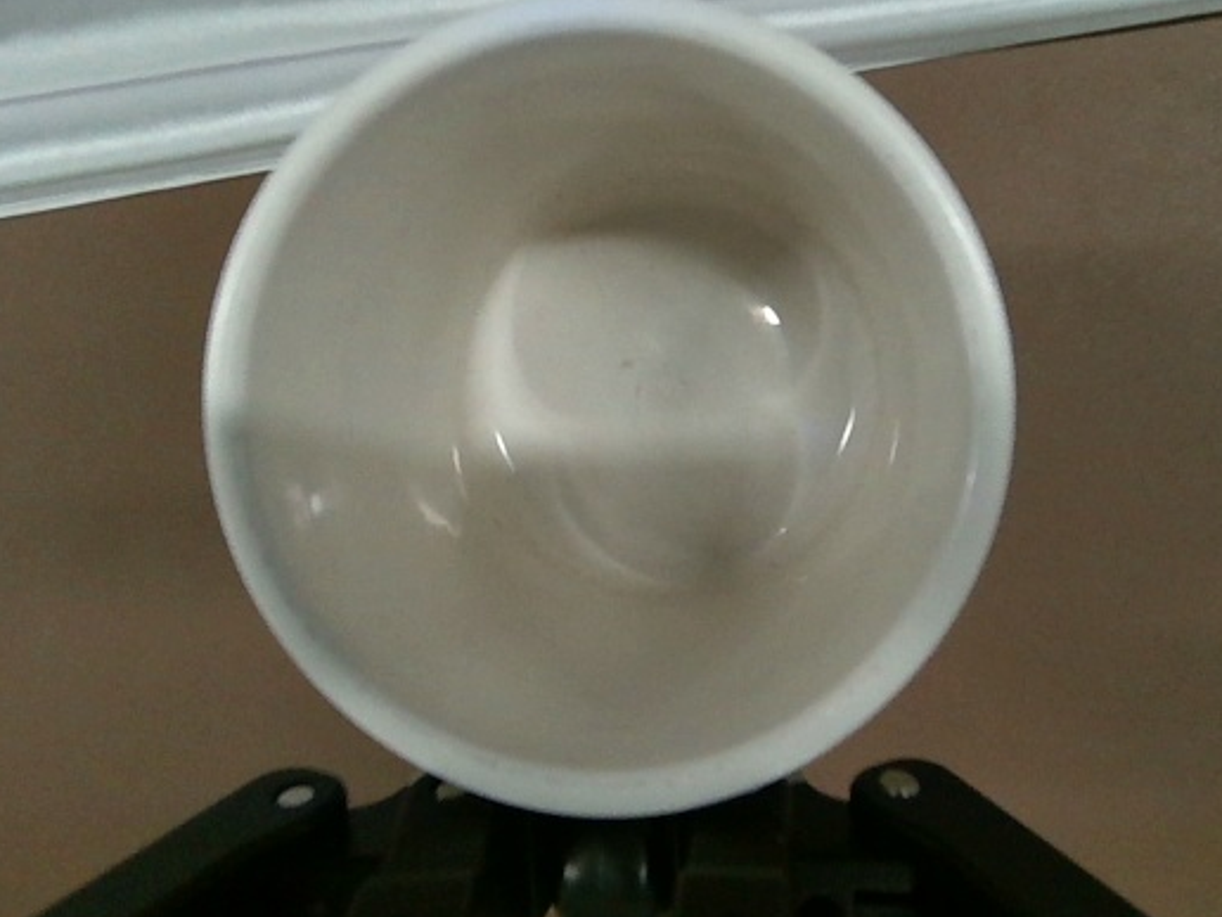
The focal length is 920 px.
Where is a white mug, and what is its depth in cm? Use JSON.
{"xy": [609, 347], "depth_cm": 18.7}
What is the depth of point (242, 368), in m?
0.117
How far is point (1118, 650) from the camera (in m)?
0.238
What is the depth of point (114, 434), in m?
0.291
